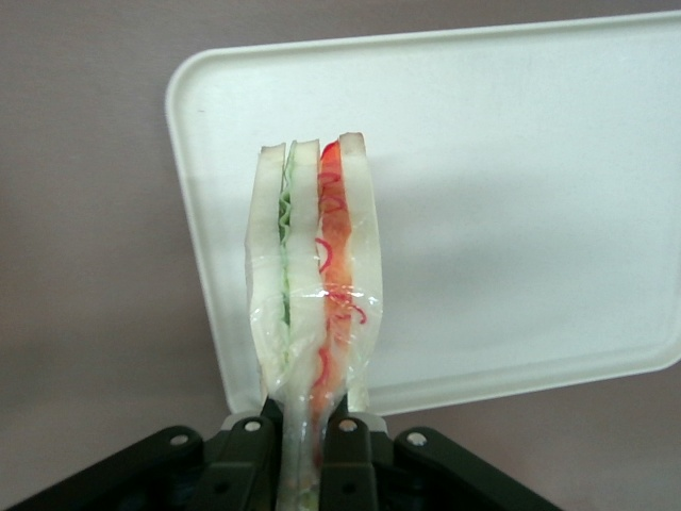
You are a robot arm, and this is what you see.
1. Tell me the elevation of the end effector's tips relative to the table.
Approx. 5.4 in
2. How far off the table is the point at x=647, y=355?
Approx. 0.0 in
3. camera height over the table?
Approx. 11.1 in
